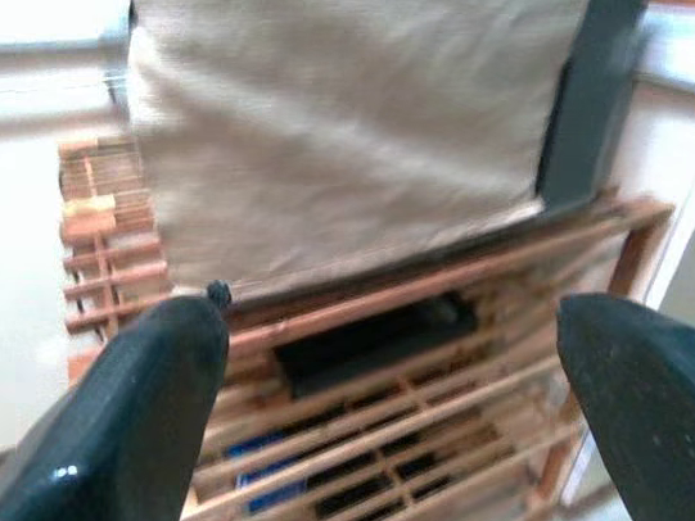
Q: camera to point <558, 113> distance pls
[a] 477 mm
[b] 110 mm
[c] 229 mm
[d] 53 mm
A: a
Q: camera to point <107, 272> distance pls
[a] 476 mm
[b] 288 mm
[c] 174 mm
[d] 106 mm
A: a
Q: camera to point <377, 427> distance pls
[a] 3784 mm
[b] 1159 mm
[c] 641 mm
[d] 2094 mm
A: c
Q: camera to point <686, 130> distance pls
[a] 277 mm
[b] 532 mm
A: b
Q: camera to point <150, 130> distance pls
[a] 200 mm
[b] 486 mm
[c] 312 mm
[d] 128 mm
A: c
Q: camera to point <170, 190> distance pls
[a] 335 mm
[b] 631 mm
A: a
